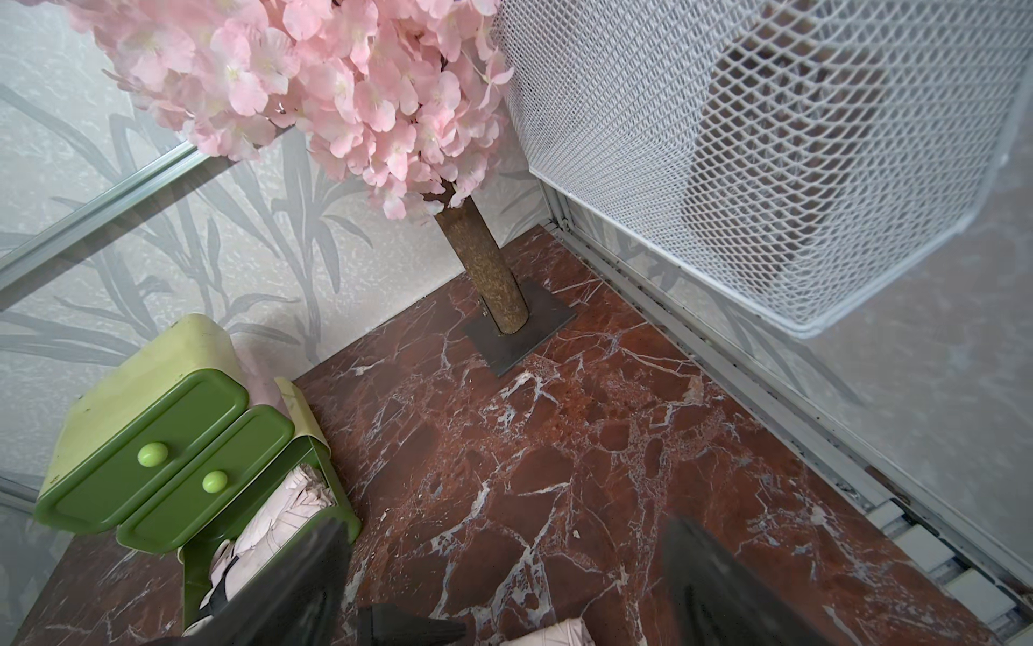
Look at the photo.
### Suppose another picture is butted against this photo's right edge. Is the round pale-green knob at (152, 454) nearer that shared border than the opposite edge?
no

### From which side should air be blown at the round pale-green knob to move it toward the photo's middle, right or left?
left

